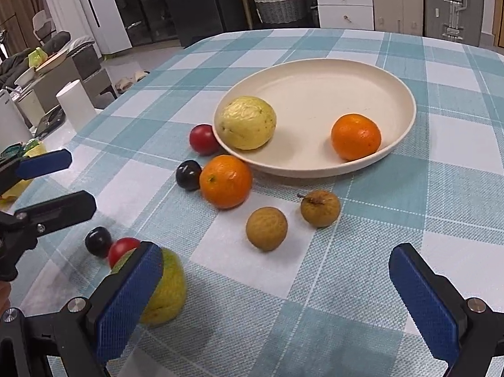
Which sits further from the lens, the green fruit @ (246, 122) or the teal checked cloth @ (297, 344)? green fruit
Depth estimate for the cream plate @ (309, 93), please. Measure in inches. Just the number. 12.2
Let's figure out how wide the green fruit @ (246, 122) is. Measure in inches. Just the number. 2.0
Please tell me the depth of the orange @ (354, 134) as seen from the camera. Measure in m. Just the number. 0.206
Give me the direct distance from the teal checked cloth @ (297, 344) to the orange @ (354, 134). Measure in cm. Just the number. 15.3
